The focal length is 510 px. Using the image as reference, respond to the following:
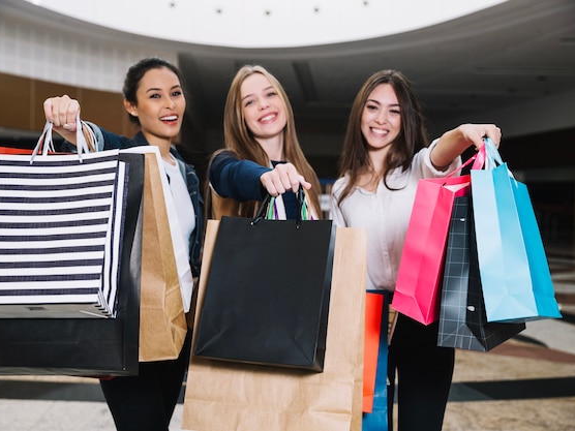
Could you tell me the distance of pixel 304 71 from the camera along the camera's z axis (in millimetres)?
13611

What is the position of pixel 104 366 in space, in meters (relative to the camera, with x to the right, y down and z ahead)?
(-0.40, 0.33, 1.10)

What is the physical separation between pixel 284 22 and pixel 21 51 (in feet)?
17.6

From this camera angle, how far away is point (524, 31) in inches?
408

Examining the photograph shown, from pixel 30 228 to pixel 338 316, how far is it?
2.33 feet

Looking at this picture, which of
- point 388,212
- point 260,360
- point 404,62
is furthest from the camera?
point 404,62

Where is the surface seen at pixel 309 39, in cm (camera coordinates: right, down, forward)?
(48, -378, 1101)

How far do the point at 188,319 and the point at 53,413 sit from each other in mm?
2078

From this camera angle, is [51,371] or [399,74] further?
[399,74]

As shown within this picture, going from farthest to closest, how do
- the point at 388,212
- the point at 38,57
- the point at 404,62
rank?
the point at 404,62 → the point at 38,57 → the point at 388,212

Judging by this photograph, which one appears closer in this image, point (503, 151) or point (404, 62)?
point (404, 62)

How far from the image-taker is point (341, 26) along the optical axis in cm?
1080

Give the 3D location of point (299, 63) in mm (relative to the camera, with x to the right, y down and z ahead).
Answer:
(296, -3793, 12772)

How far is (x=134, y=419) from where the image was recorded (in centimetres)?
141

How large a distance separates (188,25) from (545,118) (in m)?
12.4

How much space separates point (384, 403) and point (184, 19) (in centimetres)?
1072

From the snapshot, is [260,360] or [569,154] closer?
[260,360]

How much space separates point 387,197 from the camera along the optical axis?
167cm

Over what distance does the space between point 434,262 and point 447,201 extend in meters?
0.15

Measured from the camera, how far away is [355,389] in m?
1.16

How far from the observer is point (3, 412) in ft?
9.55

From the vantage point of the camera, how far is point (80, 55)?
10913mm

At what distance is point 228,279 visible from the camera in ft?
3.83
